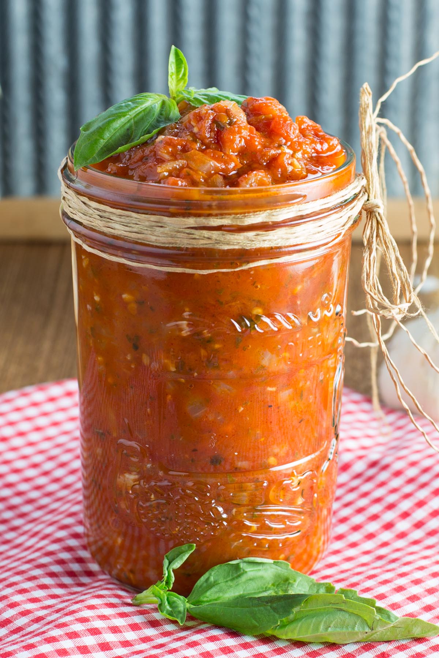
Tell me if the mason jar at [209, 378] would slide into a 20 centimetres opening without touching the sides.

yes

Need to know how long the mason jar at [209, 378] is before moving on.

About 12.3 centimetres.

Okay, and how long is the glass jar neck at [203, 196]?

It's about 8.0 centimetres long.

